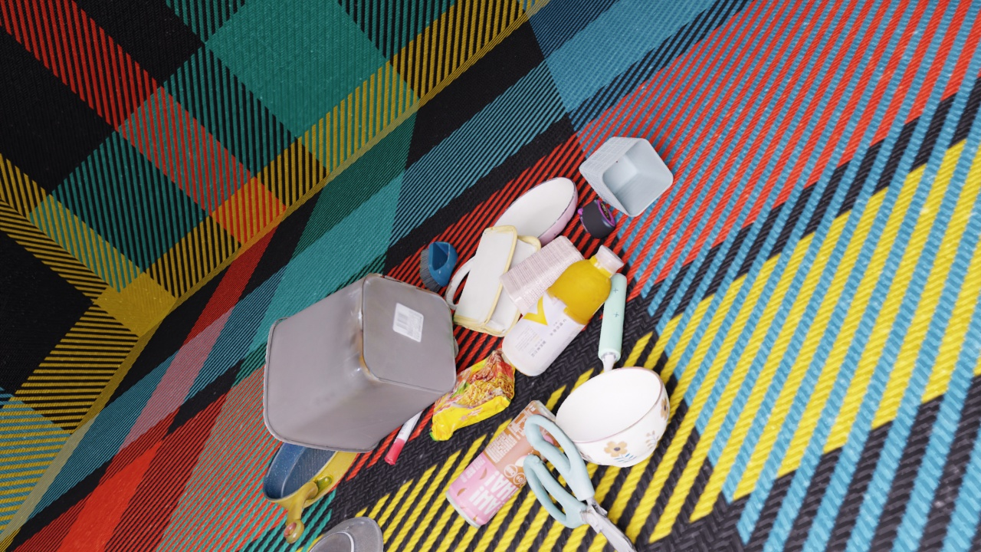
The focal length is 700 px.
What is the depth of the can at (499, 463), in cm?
78.4
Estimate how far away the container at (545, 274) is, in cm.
97.3
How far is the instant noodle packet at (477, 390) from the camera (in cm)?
95.5
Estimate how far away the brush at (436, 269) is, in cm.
135.5
